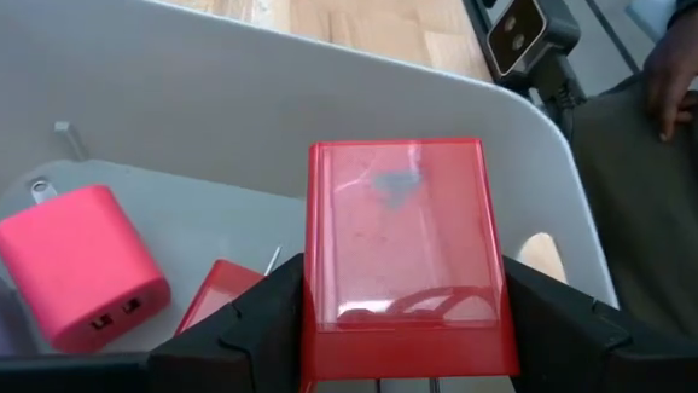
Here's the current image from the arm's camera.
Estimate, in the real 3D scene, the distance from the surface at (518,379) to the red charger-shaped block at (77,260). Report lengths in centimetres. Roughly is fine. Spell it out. twelve centimetres
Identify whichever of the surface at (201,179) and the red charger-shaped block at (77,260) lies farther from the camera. the surface at (201,179)
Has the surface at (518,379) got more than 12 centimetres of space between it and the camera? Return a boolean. false
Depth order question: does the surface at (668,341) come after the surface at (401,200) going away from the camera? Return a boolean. false
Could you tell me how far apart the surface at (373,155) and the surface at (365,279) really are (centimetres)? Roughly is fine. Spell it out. three centimetres
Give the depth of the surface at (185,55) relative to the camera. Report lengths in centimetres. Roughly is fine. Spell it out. twelve centimetres
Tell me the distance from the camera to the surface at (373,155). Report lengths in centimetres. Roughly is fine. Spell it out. ten centimetres
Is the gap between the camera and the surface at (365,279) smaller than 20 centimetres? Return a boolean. true
